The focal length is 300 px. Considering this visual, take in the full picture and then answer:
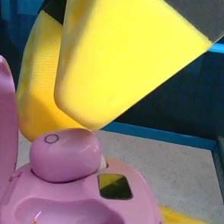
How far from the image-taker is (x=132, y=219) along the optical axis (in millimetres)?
61

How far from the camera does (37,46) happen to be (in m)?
0.112

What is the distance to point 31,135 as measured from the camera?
9.2 centimetres

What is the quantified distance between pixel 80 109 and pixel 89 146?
0.012 m

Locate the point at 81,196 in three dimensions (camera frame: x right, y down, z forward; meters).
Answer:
(-0.007, 0.020, 0.068)

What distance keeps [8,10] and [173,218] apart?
0.712m

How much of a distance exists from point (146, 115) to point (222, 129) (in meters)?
0.176

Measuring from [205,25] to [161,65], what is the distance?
0.015m

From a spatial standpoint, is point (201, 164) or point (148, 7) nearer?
point (148, 7)

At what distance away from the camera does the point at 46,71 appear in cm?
10.7

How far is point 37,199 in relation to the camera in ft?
0.220

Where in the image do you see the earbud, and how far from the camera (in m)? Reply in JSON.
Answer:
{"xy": [64, 154], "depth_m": 0.078}

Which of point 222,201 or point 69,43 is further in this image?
point 222,201

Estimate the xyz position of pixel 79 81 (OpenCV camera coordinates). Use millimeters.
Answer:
(-8, -7, 73)

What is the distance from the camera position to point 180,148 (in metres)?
0.666

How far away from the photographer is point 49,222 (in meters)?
0.065

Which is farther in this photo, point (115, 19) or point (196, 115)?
point (196, 115)

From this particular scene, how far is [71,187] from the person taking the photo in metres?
0.073
